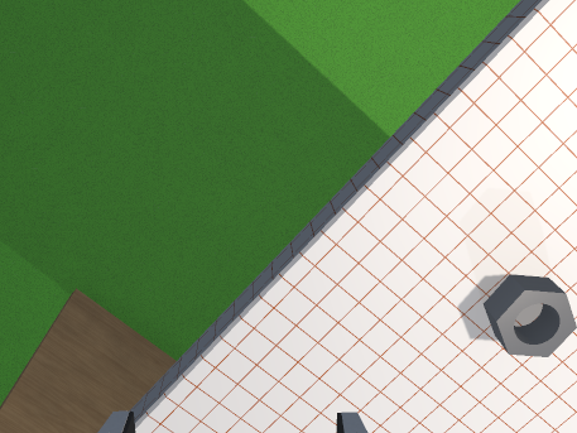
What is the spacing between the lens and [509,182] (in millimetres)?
327

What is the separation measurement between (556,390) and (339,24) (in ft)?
2.952

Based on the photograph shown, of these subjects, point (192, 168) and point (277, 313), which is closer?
point (277, 313)

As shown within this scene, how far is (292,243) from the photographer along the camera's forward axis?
357mm

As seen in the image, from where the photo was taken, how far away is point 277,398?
36.2cm

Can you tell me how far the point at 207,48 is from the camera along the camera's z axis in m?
1.143

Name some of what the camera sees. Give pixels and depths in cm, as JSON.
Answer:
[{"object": "nut", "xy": [541, 328], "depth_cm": 34.6}]

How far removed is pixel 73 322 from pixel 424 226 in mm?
1003

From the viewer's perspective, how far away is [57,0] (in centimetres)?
110.1

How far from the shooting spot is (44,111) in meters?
1.162

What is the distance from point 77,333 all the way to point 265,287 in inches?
36.64

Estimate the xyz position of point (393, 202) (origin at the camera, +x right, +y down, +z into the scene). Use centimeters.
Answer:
(5.5, -0.7, 32.7)

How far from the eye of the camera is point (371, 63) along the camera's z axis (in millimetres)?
1169

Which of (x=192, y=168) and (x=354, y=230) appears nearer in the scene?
(x=354, y=230)

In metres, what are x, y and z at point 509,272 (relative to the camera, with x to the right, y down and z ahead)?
(0.122, 0.031, 0.344)

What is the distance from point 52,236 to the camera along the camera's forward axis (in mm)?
1243

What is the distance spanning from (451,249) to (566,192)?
0.066m
